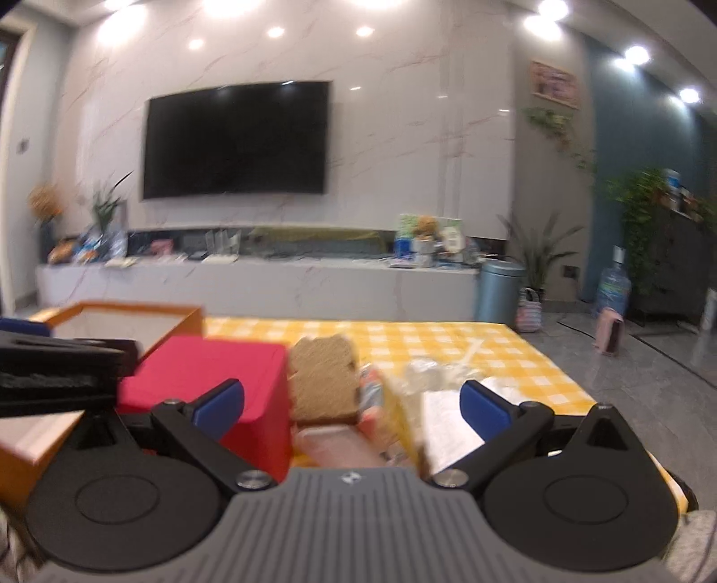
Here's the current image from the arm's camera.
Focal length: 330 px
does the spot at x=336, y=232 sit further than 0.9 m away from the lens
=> yes
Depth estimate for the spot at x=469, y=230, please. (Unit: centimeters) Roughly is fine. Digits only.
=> 202
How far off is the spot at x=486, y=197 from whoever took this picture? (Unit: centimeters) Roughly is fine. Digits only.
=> 196
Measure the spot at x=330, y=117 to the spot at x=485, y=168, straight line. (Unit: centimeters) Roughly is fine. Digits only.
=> 101
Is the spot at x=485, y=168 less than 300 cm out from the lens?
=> yes
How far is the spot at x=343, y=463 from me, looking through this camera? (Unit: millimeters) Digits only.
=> 256
